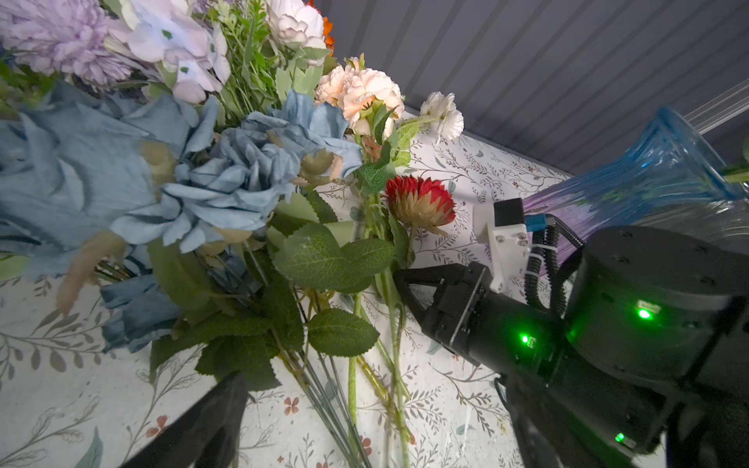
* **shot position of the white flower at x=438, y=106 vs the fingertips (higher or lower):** higher
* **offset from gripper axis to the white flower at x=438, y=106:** 11 centimeters to the right, 7 centimeters up
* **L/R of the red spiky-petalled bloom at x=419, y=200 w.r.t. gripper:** right
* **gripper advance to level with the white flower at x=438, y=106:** 40 centimeters
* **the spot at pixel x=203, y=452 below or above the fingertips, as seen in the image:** below
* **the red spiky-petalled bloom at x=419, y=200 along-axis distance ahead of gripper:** 22 centimeters
